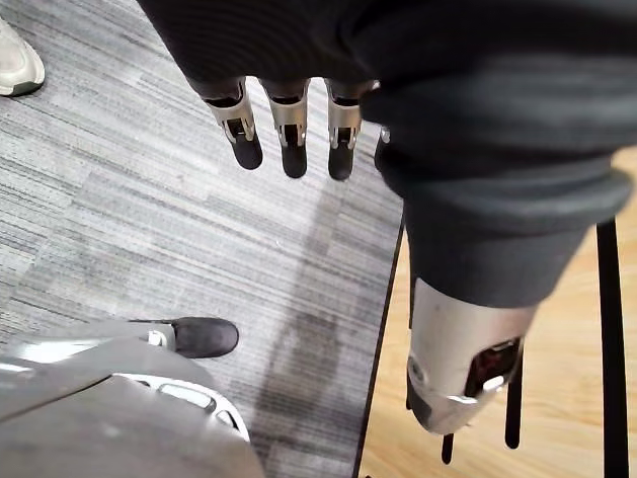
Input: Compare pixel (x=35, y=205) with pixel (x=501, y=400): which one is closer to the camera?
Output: Pixel (x=501, y=400)
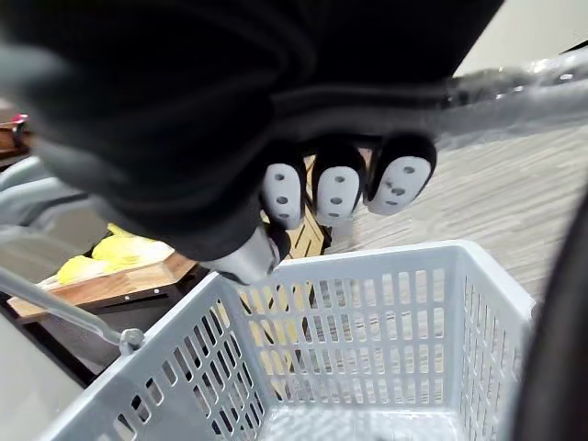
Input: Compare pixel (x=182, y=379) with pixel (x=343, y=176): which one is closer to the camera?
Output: Pixel (x=343, y=176)
